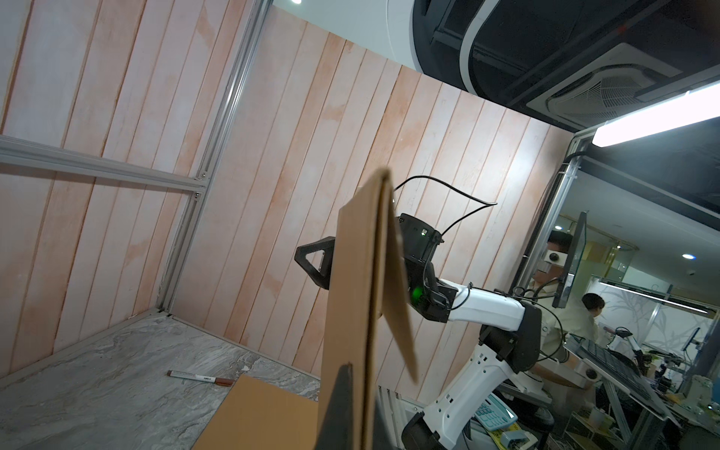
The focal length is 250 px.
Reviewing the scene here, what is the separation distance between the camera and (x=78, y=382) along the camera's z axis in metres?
0.465

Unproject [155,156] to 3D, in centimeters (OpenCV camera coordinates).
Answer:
(-47.4, -16.7, 60.4)

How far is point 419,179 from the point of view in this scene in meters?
0.805

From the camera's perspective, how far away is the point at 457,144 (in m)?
0.797

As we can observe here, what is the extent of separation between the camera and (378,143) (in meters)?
0.798

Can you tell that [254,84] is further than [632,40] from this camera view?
No

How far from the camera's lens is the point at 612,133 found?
2.045 feet

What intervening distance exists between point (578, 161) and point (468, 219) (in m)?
0.341

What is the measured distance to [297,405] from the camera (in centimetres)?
61.4

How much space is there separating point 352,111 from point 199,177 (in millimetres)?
501

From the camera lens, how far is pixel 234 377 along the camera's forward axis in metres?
0.619

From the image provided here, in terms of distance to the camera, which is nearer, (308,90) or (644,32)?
(308,90)

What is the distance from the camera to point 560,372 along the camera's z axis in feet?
2.326

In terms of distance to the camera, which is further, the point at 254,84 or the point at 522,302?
the point at 254,84

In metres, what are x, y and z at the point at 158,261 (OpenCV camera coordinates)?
(-0.562, 0.084, 0.727)

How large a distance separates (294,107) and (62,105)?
0.504 metres

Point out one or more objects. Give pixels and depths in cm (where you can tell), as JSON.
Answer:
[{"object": "bag", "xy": [353, 312]}, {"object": "marker", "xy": [201, 377], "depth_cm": 57.4}]

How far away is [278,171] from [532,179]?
79.9cm
